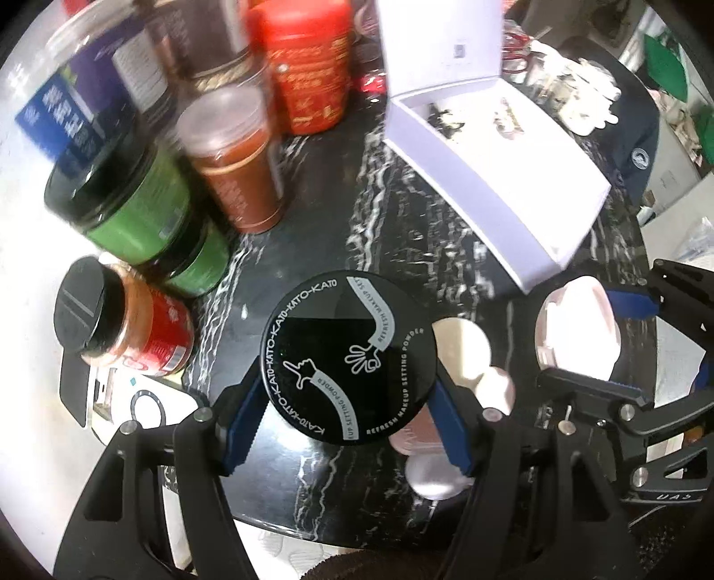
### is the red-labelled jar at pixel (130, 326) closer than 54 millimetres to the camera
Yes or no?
No.

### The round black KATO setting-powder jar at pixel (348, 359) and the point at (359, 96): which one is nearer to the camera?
The round black KATO setting-powder jar at pixel (348, 359).

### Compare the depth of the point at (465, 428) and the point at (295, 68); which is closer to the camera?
The point at (465, 428).

